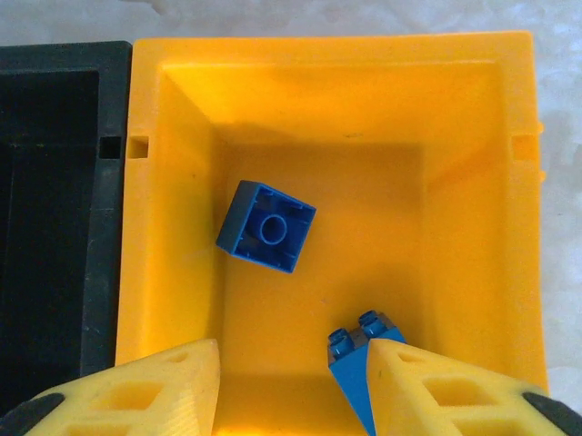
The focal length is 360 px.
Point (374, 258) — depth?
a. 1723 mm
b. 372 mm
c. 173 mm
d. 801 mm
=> c.
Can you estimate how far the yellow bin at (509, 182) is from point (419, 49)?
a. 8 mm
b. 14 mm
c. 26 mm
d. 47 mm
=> d.
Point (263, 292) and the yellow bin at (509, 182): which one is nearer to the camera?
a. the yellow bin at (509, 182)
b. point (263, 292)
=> a.
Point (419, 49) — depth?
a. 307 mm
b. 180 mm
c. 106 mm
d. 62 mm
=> c.
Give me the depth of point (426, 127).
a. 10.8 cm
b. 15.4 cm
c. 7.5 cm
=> b.
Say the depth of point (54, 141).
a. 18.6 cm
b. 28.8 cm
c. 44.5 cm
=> a.
